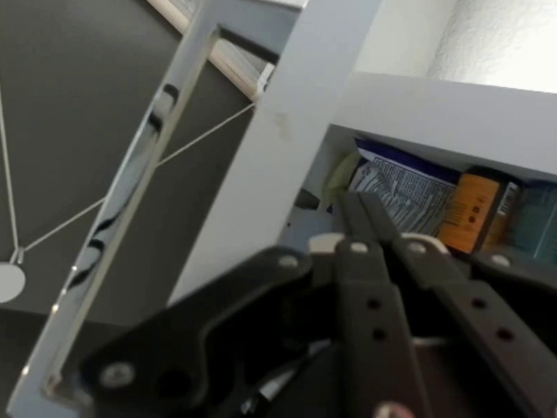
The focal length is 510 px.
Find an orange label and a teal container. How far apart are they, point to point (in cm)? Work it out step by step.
Orange label: at (472, 199), depth ≈ 37.6 cm
Teal container: at (555, 212), depth ≈ 34.9 cm
Difference across the image ≈ 4.6 cm
Depth difference = 37.6 - 34.9 = 2.7 cm
Total distance = √(difference across the image² + depth difference²) = √(4.6² + 2.7²) = 5.3 cm
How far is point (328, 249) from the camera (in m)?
0.138
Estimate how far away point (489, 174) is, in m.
0.383
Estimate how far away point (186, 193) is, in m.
0.501
